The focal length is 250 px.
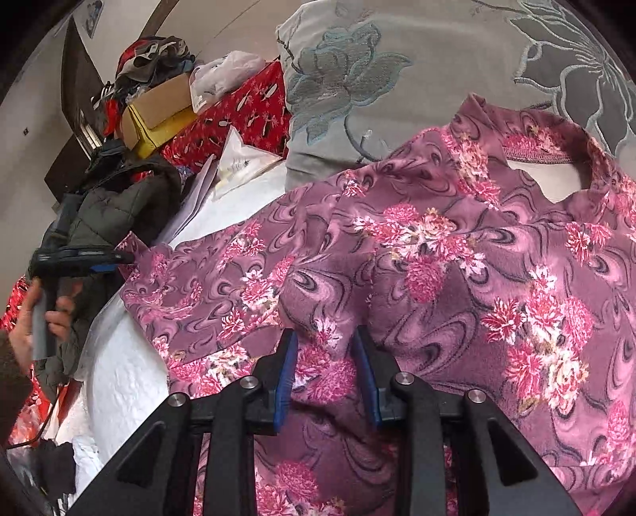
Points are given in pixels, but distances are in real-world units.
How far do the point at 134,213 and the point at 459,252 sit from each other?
0.530m

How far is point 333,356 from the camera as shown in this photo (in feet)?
0.357

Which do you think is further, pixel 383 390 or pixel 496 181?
pixel 496 181

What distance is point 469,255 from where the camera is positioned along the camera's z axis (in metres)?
0.101

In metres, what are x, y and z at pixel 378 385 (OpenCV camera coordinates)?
(0.019, 0.038, 0.074)

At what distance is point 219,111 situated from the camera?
1.439ft

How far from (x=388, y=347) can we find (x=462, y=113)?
0.167 m

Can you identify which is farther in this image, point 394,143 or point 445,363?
point 394,143

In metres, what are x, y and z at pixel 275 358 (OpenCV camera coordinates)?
(-0.019, 0.035, 0.093)

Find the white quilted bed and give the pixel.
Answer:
(119, 381)

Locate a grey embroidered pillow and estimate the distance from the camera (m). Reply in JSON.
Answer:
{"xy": [397, 79], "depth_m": 0.157}

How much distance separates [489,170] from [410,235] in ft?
0.254

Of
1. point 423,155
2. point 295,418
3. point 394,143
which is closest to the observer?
point 295,418

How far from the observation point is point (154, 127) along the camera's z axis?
0.538 meters

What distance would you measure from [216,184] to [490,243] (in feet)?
1.685

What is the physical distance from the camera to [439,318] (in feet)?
0.316

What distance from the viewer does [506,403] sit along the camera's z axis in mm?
63

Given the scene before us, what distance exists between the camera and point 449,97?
0.141m

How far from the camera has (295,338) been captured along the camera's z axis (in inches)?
4.47
